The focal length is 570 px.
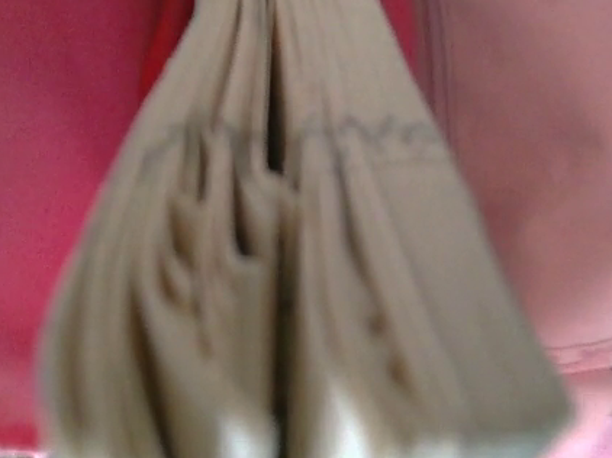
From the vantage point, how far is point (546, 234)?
0.189 meters

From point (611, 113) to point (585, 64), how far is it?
0.018m

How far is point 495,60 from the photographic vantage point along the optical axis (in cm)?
19.0

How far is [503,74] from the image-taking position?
0.190 meters

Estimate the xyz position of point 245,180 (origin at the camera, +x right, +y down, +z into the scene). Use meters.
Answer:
(-0.007, -0.006, 0.070)

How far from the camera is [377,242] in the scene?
0.210 feet

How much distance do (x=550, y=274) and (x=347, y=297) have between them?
149mm

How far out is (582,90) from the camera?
7.24 inches

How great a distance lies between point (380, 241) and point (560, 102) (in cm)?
14.8

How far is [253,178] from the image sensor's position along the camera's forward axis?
0.070m

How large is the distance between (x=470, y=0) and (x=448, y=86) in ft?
0.093

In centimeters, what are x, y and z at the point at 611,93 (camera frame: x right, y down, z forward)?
(9.6, -4.3, 18.2)

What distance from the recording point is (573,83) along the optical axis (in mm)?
184

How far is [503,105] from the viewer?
0.191 meters

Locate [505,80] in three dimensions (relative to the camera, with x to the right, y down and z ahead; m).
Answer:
(0.066, -0.049, 0.190)

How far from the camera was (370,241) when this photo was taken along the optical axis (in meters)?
0.064
